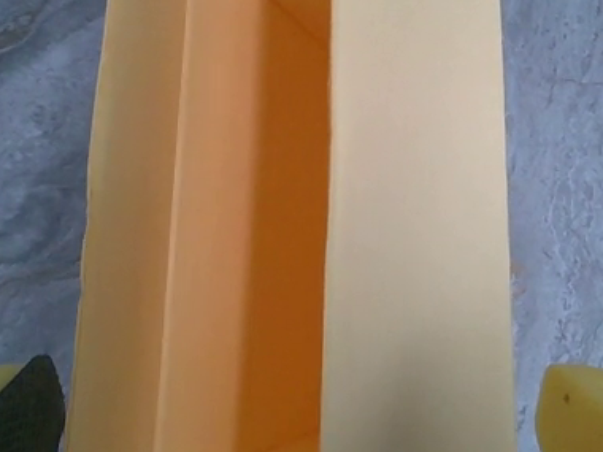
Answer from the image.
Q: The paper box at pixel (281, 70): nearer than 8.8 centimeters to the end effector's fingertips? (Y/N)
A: N
